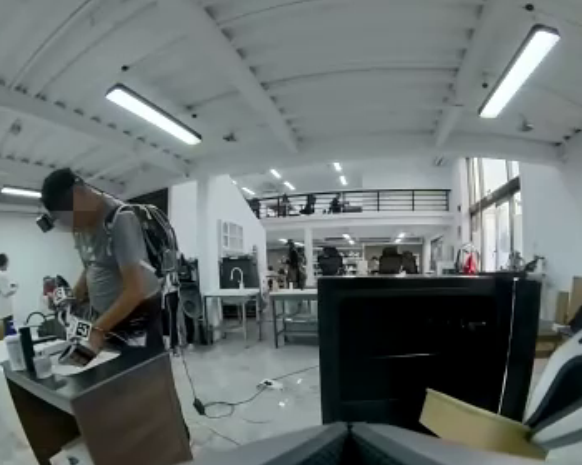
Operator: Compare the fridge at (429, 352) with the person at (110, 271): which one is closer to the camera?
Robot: The fridge
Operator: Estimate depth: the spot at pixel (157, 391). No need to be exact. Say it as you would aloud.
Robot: Eighty-four centimetres
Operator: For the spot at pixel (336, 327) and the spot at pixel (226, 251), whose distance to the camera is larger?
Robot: The spot at pixel (226, 251)
